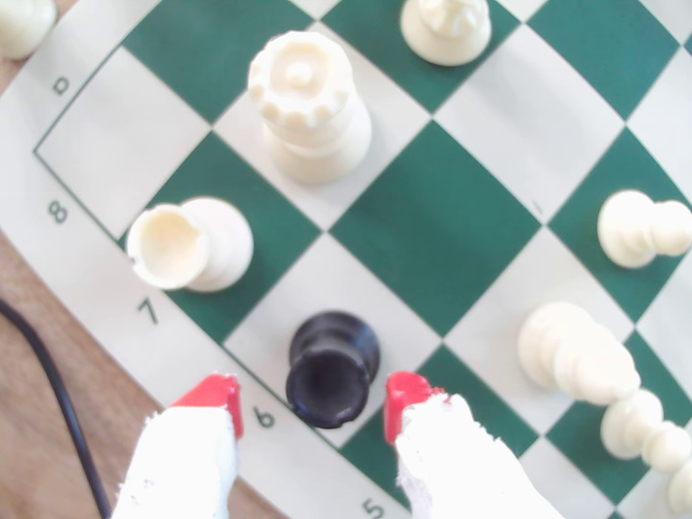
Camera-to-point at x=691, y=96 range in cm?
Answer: about 12.8cm
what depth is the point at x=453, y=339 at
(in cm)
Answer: about 13.5cm
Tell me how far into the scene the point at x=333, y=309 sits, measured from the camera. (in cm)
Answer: about 13.4cm
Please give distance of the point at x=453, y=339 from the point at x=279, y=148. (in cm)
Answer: about 5.8cm
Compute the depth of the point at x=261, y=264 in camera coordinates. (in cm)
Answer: about 13.3cm
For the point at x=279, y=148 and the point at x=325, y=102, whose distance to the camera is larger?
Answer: the point at x=279, y=148
